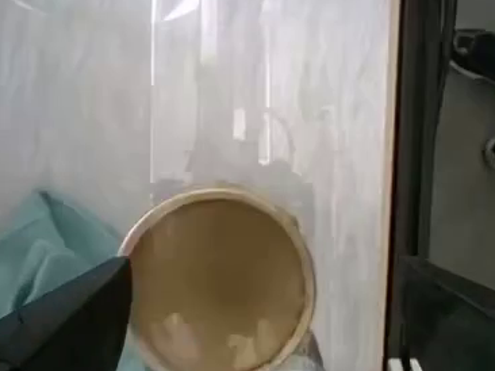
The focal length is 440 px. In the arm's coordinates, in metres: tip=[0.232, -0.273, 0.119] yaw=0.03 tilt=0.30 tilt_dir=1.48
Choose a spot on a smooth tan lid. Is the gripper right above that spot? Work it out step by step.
Smooth tan lid: at (206, 320)
Going straight down, the gripper lands at: (239, 225)
Error right in the picture ~ -0.017 m
Error up in the picture ~ -0.017 m
Picture right, in the arm's axes = (cos(yaw), sin(yaw)) = (cos(0.03), sin(0.03)) = (1.000, 0.030)
Picture up, in the arm's axes = (-sin(yaw), cos(yaw)) = (-0.030, 1.000)
Move = error right * picture right + error up * picture up = -0.017 * (1.000, 0.030) + (-0.017) * (-0.030, 1.000) = (-0.016, -0.018) m
Goal = tip + move = (0.232, -0.273) + (-0.016, -0.018) = (0.216, -0.291) m
Distance to move = sqrt((-0.016)**2 + (-0.018)**2) = 0.024 m
Lined up (within 0.02 m)? 0.024 >= 0.02, so no
